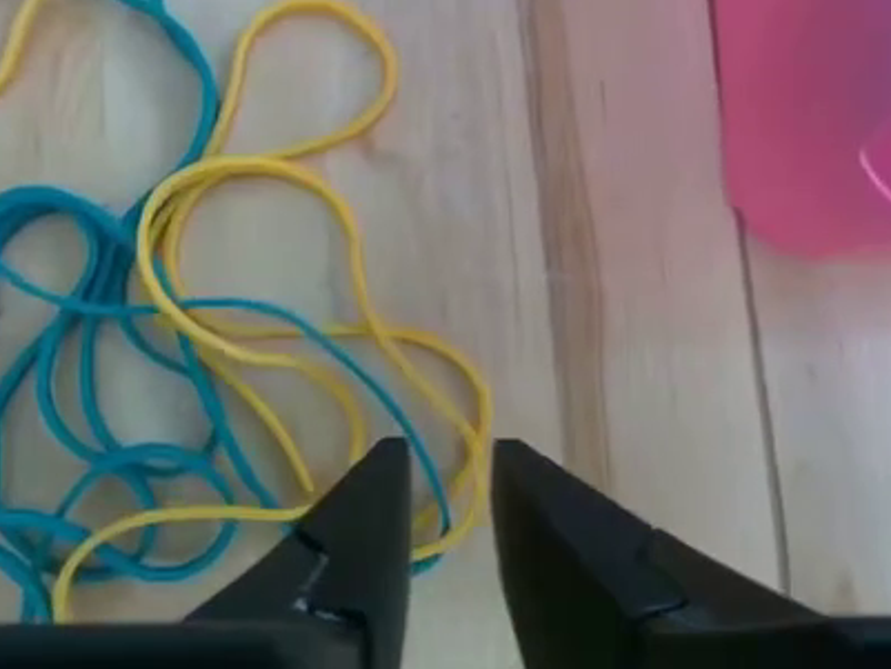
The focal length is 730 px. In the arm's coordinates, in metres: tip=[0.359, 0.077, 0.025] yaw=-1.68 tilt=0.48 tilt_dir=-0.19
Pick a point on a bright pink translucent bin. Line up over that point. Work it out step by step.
Bright pink translucent bin: at (878, 167)
Going straight down, the gripper lands at: (443, 468)
Error right in the image ≈ 0.061 m
Error up in the image ≈ 0.047 m
Image right, in the arm's axes = (cos(yaw), sin(yaw)) = (cos(-1.68), sin(-1.68)) = (-0.109, -0.994)
Image up, in the arm's axes = (-sin(yaw), cos(yaw)) = (0.994, -0.109)
Move = error right × image right + error up × image up = 0.061 × (-0.109, -0.994) + 0.047 × (0.994, -0.109) = (0.040, -0.066) m
Goal = tip + move = (0.359, 0.077) + (0.040, -0.066) = (0.399, 0.011) m
Distance to move = √(0.040² + (-0.066)²) = 0.077 m
Lined up before the move (within 0.02 m)? 0.077 ≥ 0.02, so no
